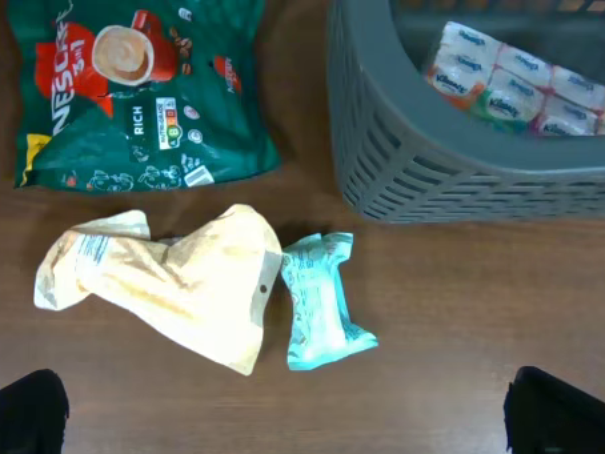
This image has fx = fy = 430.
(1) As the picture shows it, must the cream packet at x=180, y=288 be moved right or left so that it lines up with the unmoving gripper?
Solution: Right
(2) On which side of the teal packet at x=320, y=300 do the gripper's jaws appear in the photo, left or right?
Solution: Left
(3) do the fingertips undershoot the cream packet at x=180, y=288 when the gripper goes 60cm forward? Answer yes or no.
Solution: No
